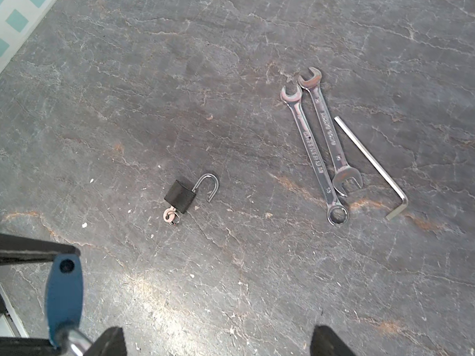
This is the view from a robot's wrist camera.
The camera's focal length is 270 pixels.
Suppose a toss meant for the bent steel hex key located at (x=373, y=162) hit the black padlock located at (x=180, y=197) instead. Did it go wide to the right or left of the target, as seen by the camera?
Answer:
left
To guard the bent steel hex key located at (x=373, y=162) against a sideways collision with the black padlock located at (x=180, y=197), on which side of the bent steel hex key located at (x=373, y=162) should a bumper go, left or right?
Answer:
left
